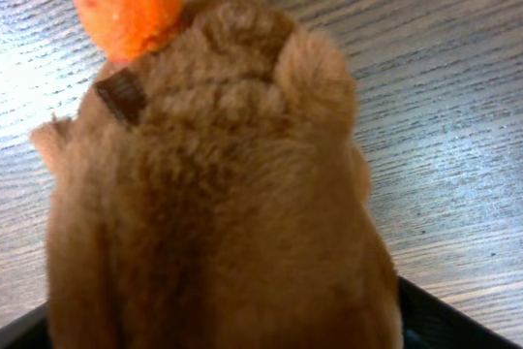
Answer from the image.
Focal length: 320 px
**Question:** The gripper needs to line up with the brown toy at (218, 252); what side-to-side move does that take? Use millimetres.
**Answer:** 5 left

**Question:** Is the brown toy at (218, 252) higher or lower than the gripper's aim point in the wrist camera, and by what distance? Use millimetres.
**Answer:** 32 up

